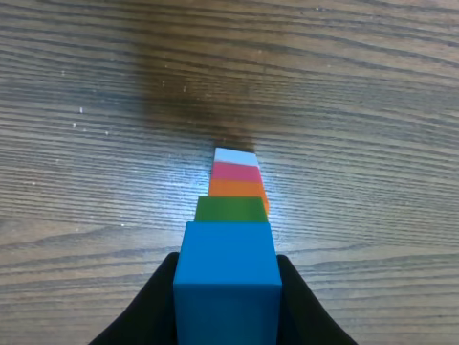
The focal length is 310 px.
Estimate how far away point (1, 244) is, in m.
0.223
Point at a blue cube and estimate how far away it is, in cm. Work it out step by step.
Position in the image: (228, 282)
Opposite edges: (174, 283), (281, 283)
Size in pixels = 281 - 174 = 107 px
Physical size ≈ 2.5 cm
Distance = focal length * physical size / size in pixels = 310 * 2.5 / 107 = 7.2 cm
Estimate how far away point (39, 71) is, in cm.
18.6
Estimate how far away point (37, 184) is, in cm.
20.8
